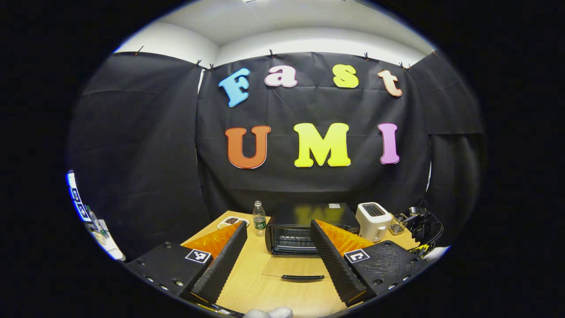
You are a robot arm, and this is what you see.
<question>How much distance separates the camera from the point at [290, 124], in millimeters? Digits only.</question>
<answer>818</answer>
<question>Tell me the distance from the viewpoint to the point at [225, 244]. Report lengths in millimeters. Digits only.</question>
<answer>89</answer>
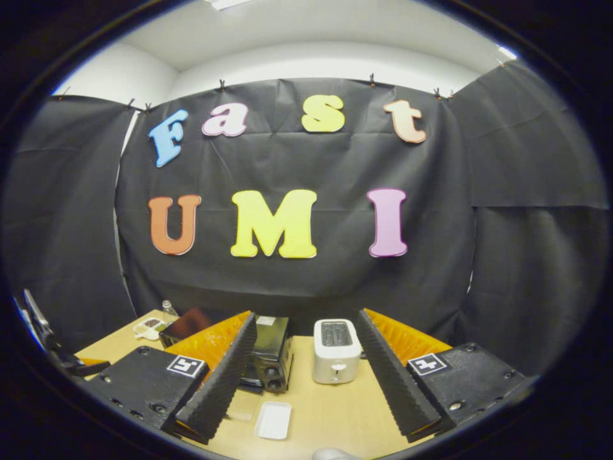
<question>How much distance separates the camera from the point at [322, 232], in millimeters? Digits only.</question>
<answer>796</answer>
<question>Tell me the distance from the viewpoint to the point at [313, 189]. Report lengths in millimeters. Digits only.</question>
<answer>805</answer>
